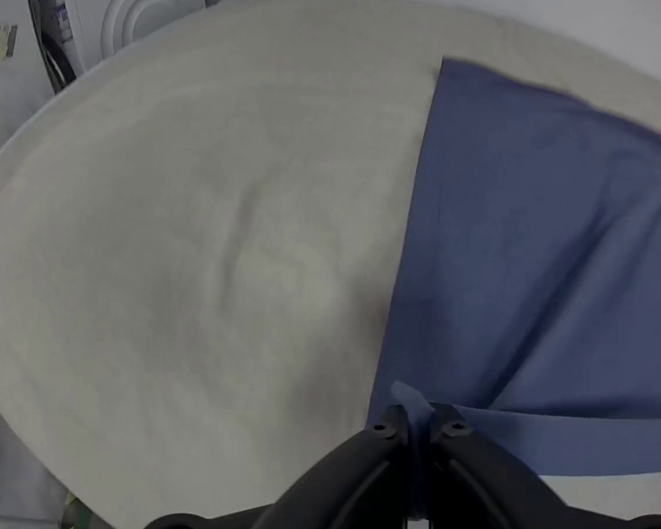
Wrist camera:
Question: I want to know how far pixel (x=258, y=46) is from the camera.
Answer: 459 millimetres.

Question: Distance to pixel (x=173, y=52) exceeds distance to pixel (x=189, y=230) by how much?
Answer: 270 millimetres.

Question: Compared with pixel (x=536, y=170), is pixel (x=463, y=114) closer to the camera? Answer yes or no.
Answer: No.

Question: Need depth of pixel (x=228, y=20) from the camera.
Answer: 612 millimetres.

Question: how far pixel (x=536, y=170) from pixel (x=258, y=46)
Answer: 460 millimetres.

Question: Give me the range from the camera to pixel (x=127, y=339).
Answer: 188 millimetres.

